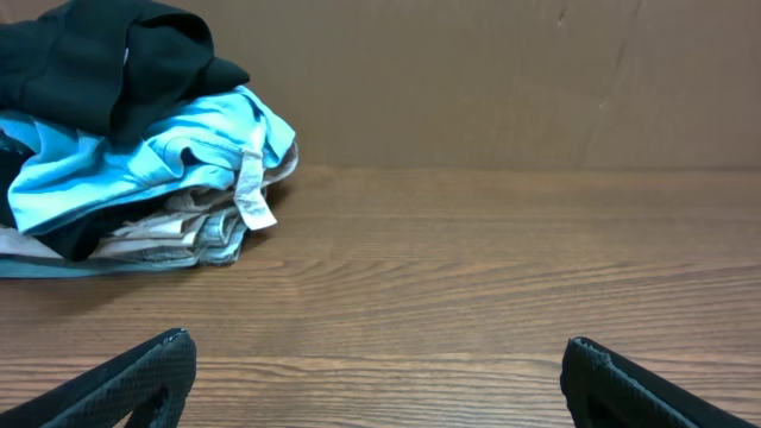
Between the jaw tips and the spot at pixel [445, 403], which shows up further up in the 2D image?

The jaw tips are further up in the 2D image.

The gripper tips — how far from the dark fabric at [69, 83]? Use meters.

Around 0.31 m, I'd say.

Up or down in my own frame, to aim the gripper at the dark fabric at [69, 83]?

Move up.

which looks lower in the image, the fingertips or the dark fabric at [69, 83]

In the image, the fingertips appear lower than the dark fabric at [69, 83].

